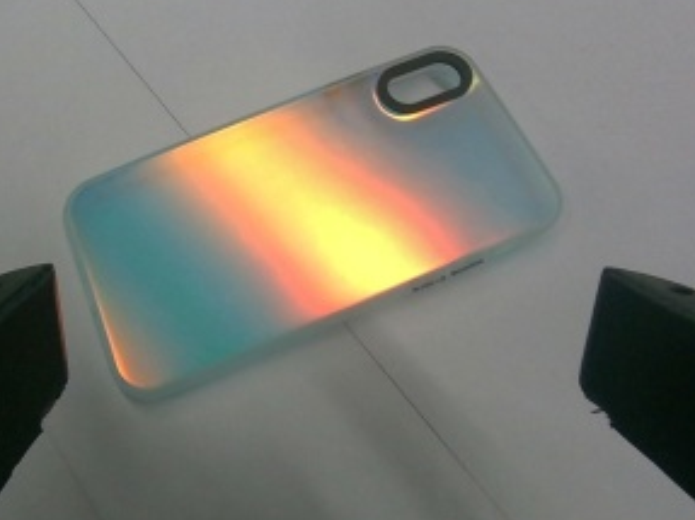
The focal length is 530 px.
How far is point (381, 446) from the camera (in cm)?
15.2
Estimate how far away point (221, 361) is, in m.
0.161
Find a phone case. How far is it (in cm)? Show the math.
Location: (357, 192)
Edges: (92, 301), (517, 127)
Size in the image = √((517 - 92)² + (301 - 127)²) = 459 px
Real size ≈ 14.9 cm
Depth = focal length · real size / size in the image = 530 · 14.9 / 459 = 17.2 cm
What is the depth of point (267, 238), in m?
0.166
